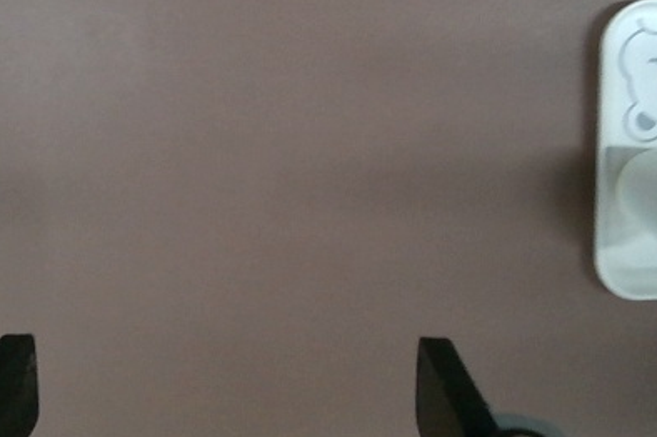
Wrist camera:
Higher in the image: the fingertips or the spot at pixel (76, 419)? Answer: The fingertips.
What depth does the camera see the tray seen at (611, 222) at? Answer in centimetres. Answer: 47.5 cm.
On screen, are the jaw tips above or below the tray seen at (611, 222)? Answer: Below.
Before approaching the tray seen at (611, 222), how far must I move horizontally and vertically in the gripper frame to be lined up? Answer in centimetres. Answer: Right: 26.4 cm / down: 3.5 cm.
